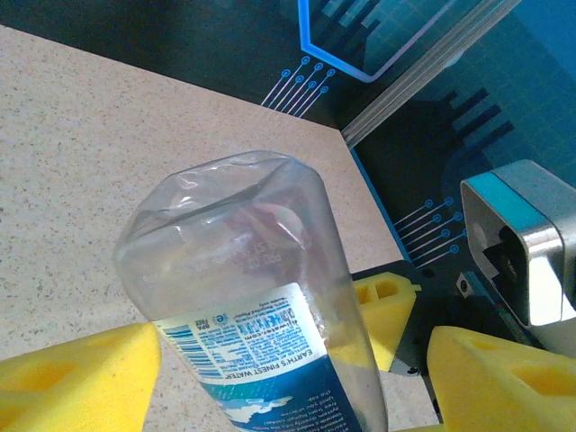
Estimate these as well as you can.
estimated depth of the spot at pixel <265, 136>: 66 centimetres
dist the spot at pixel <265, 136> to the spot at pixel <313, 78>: 16 centimetres
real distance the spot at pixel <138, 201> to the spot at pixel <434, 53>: 66 centimetres
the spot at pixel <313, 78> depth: 70 centimetres
